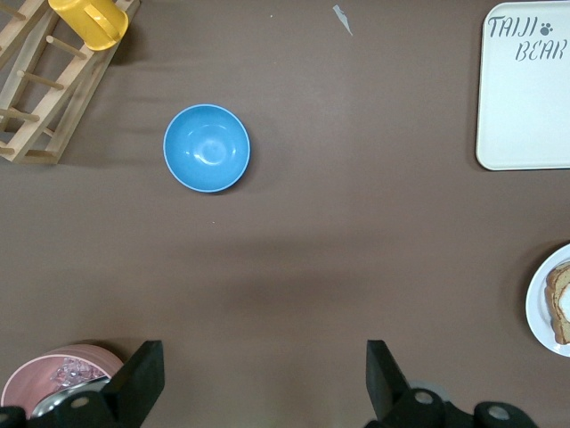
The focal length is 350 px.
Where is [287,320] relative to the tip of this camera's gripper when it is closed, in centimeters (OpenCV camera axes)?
(0.9, 12.6, 46.9)

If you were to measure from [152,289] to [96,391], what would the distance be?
0.547m

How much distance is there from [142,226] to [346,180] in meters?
0.364

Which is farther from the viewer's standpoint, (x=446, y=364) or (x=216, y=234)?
(x=446, y=364)

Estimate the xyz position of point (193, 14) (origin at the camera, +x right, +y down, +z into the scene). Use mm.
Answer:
(-151, -326, 549)

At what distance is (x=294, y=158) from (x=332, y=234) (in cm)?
14.8

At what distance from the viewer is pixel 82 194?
592 mm

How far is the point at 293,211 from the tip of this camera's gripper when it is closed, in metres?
0.444

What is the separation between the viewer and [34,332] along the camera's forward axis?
0.631 m

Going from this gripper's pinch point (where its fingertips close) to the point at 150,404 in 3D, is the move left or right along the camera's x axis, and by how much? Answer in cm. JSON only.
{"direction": "left", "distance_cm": 4.3}

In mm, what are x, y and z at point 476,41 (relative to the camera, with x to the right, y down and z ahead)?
(310, -291, 563)

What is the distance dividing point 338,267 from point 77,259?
0.466m

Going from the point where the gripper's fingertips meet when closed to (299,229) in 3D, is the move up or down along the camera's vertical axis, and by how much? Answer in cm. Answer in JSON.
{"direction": "up", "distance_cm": 4.2}

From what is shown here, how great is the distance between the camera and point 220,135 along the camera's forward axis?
0.563 m

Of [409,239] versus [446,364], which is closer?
[409,239]

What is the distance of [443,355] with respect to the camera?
25.56 inches

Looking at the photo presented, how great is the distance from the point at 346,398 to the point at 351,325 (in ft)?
0.489

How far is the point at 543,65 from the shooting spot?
1.868 ft

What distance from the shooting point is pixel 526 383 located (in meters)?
0.662

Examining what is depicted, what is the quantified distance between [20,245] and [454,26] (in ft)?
2.726

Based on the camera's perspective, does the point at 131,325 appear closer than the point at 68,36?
No

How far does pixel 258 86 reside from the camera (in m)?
0.568

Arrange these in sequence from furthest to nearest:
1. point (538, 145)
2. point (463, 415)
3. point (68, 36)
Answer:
point (538, 145) > point (68, 36) > point (463, 415)

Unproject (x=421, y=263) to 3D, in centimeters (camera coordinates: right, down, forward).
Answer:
(24.1, 8.2, 62.0)

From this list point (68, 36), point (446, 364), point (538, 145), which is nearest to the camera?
point (68, 36)

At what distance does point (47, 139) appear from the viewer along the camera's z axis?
1.883 ft

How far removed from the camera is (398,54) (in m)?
0.564
